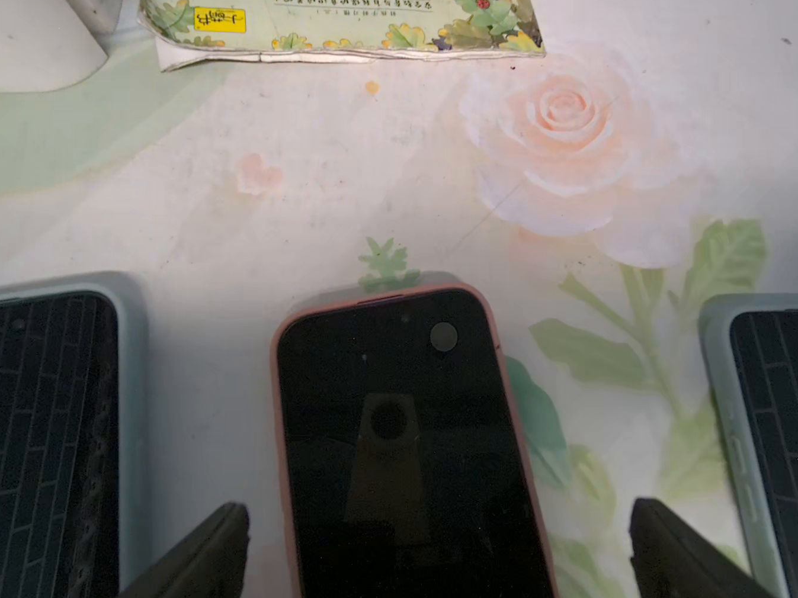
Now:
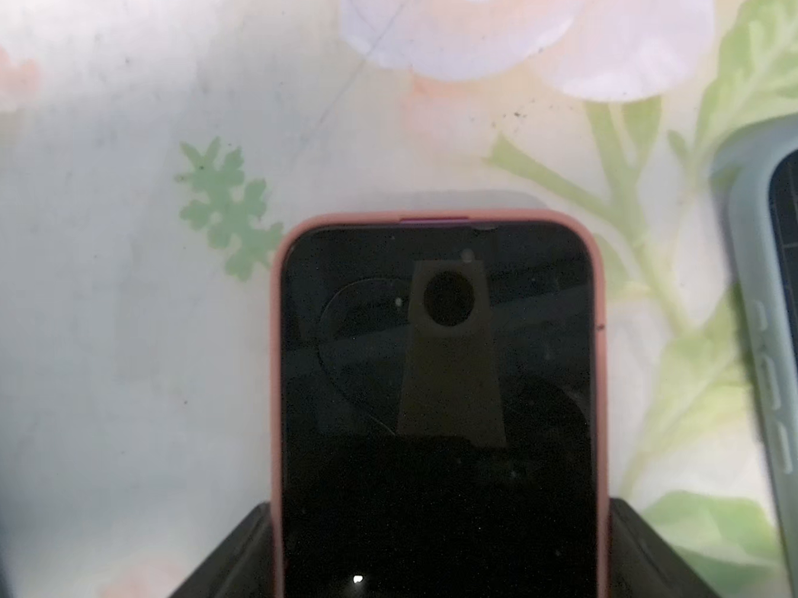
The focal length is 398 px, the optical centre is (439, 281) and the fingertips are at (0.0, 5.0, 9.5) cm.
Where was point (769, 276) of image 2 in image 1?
[733, 384]
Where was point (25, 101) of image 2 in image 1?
[266, 190]
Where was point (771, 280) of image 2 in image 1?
[734, 387]
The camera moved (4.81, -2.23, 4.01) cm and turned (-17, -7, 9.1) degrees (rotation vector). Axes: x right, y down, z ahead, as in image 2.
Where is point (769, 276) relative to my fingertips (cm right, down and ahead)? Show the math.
Match in image 1: (733, 384)
Lens distortion: small, but non-square pixels can throw off triangulation
Estimated depth ≈ 8.8 cm
Right of the camera = (x - centre x) · depth / focal length = (769 - 439) · 8.8 / 398 = 7.3 cm
Down from the camera = (y - centre y) · depth / focal length = (276 - 281) · 8.8 / 398 = -0.1 cm
Offset = (right, down, depth) - fingertips = (7.3, -0.1, 8.8) - (0.0, 5.0, 9.5) = (7.3, -5.1, -0.7) cm
Between the fingers? no
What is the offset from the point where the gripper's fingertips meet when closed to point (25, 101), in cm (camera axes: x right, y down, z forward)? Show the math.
Match in image 1: (266, 190)
Lens distortion: small
Without the rotation = (266, 190) rotated by (17, 7, -9.1) degrees = (284, 89)
Parallax in x = 284 - 25 = 259 px
Pixels from centre = 284 - 439 = -155 px
Depth = (focal length · move right - pixels from centre · move ahead) / parallax = (398 · 4.81 - (-155) · 4.01) / 259 = (1914.38 - (-621.55)) / 259 = 2535.93 / 259 = 9.8 cm
Right of the camera ≈ -10.1 cm
Down from the camera ≈ -4.2 cm
Offset = (right, down, depth) - fingertips = (-10.1, -4.2, 9.8) - (0.0, 5.0, 9.5) = (-10.1, -9.2, 0.3) cm
Between the fingers? no
